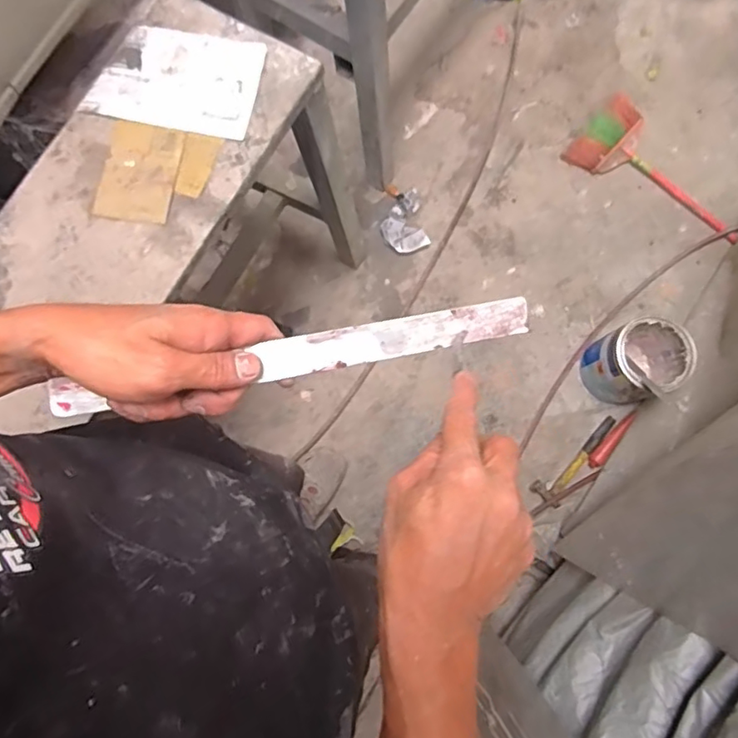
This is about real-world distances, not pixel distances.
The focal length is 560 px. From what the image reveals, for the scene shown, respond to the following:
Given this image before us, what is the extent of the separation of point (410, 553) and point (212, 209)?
0.582 metres

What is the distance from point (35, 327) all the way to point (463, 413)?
9.66 inches

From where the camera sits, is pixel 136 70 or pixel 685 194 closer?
pixel 136 70

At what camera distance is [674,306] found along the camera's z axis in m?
1.410

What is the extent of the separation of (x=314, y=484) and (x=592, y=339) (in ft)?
2.544

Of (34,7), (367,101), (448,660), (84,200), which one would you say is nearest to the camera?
(448,660)

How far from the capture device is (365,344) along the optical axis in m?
0.364

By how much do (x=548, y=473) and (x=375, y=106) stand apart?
0.913 meters

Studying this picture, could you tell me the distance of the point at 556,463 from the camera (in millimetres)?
1338

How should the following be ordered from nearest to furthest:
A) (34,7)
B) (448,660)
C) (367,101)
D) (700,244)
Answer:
1. (448,660)
2. (34,7)
3. (367,101)
4. (700,244)

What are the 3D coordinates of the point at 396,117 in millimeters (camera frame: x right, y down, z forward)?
(75, -676, 1499)

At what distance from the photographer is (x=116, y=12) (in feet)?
3.593

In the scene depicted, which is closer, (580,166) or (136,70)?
(136,70)

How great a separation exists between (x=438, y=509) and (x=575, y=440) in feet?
3.766

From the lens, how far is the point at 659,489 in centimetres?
88.5

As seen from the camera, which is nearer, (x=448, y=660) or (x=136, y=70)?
(x=448, y=660)

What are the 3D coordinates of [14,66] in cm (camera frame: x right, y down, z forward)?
(-55.1, -47.2, 88.2)

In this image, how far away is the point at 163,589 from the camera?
0.275 metres

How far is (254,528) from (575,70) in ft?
5.457

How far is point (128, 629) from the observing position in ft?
0.814

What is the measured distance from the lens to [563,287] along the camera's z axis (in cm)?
143.1

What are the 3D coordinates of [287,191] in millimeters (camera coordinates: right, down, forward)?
(-172, -375, 1187)

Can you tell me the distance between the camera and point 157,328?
312 millimetres
